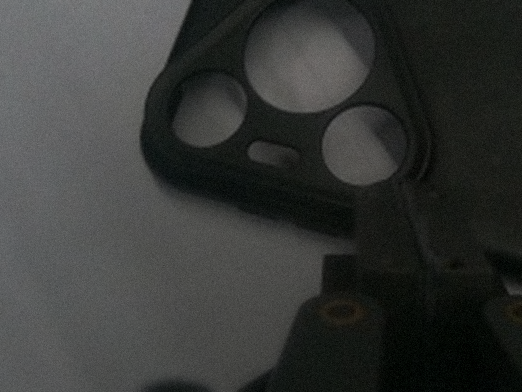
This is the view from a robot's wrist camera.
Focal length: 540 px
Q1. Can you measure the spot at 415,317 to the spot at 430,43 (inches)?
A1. Roughly 3 in.

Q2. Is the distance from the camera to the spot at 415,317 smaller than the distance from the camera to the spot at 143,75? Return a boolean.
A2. True

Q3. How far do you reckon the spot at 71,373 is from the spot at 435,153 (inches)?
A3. Roughly 4 in.

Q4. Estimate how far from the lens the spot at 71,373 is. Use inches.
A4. Roughly 5 in.

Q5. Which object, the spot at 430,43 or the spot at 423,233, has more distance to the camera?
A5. The spot at 430,43.

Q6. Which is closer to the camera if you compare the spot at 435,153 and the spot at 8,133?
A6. The spot at 435,153.

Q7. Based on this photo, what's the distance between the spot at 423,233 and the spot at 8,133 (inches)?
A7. Roughly 5 in.

